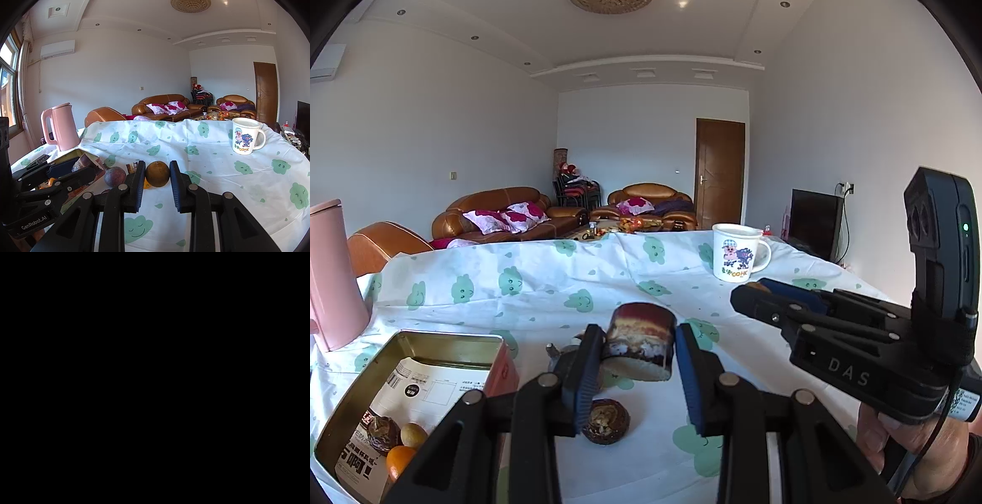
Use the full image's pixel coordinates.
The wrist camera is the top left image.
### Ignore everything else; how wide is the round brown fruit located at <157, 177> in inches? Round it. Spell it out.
One inch

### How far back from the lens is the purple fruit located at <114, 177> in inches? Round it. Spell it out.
Eight inches

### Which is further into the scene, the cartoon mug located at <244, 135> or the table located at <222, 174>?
The cartoon mug

